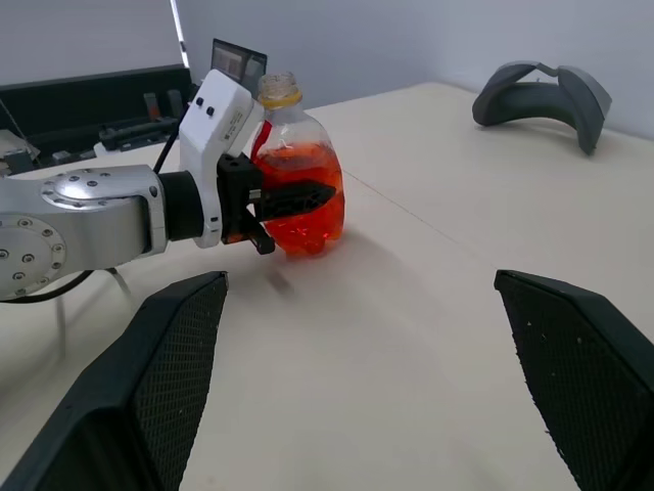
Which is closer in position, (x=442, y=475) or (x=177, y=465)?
(x=177, y=465)

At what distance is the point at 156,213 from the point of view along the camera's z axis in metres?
0.25

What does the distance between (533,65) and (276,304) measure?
0.45 m

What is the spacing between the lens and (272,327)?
289 mm

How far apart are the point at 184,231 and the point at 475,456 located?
220 mm

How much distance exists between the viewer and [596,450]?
0.07 m

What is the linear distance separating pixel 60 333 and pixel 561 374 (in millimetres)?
322

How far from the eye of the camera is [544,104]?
1.791 feet

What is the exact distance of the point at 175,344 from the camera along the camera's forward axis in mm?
70

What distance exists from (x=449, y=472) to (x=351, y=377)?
0.07m

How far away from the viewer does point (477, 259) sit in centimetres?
34.2

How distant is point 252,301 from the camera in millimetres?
312

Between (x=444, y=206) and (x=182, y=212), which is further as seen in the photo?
(x=444, y=206)

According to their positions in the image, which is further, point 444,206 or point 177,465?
point 444,206

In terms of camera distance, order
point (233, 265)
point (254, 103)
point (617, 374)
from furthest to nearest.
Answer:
point (233, 265), point (254, 103), point (617, 374)

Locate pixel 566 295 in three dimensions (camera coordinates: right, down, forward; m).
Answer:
(0.047, 0.009, 0.077)

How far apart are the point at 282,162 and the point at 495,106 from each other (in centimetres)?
41.3

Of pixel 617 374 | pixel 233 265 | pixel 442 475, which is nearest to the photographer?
pixel 617 374

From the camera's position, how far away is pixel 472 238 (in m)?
0.37

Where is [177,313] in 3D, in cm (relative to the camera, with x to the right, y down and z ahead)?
(-2.6, 1.2, 7.3)

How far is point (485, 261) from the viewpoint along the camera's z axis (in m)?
0.34

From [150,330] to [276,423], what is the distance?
182 mm

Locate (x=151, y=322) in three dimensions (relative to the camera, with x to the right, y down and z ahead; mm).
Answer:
(-30, 13, 70)
